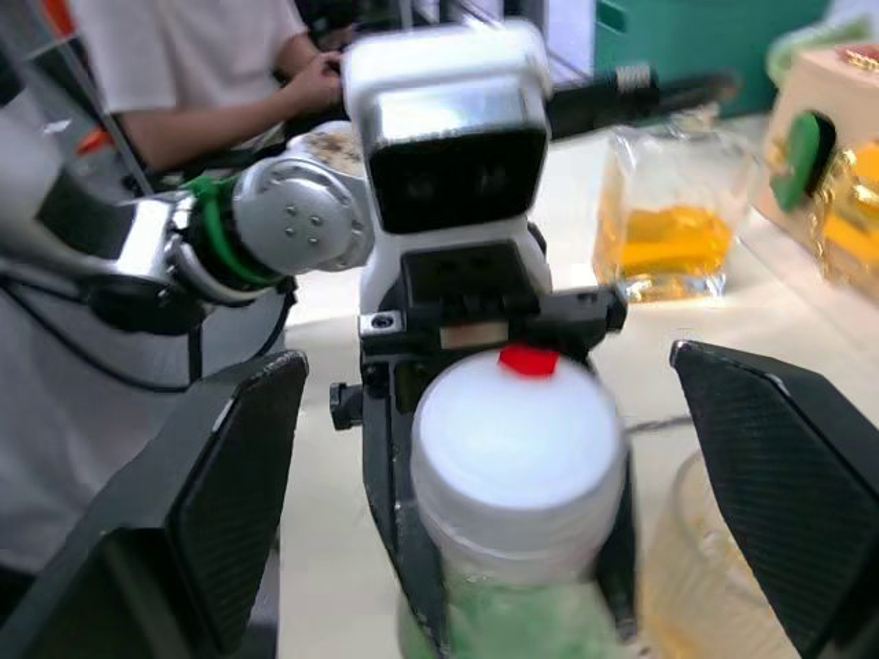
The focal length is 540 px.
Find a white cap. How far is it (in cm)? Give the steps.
Location: (519, 449)
Opposite edges: (519, 348), (519, 582)
Size in the image = 582 − 348 = 234 px
Real size ≈ 4.1 cm
Depth = focal length × real size ÷ size in the image = 540 × 4.1 ÷ 234 = 9.5 cm
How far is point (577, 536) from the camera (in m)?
0.085
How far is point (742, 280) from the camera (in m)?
0.415
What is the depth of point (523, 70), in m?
0.112
